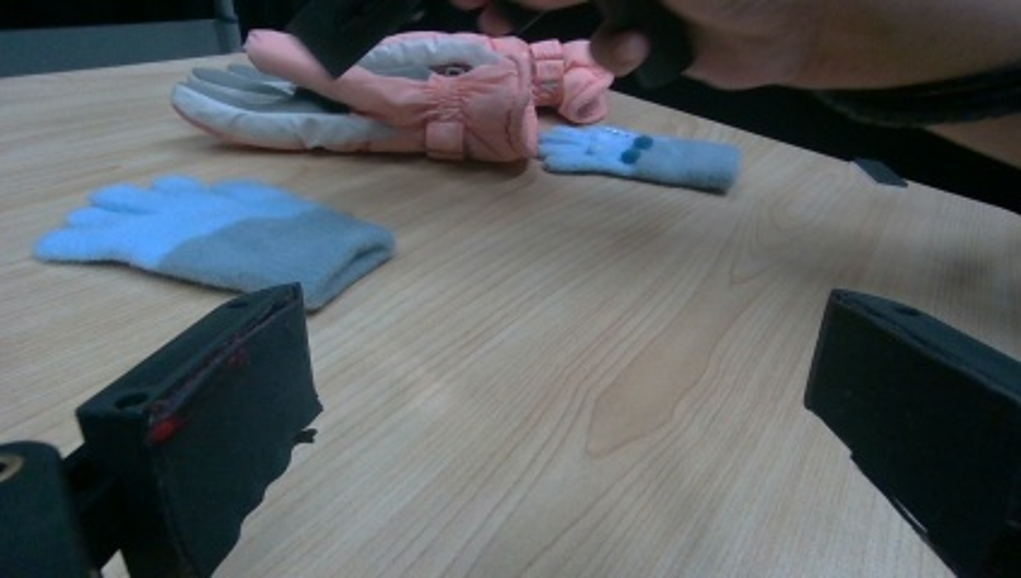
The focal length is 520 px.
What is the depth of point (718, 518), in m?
0.144
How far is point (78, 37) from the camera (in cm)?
134.1
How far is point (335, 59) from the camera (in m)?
0.196
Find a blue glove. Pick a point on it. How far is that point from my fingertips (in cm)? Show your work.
Where the fingertips would meet: at (554, 324), depth ≈ 11.4 cm
Blue glove: at (232, 234), depth ≈ 21.0 cm
Ahead = object depth − fingertip depth = 21.0 − 11.4 = 9.6 cm
Right of the fingertips ≈ -12.2 cm
Down from the fingertips ≈ -3.0 cm
Straight-line distance = √(ahead² + right² + down²) = √(9.6² + (-12.2)² + (-3.0)²) = 15.8 cm
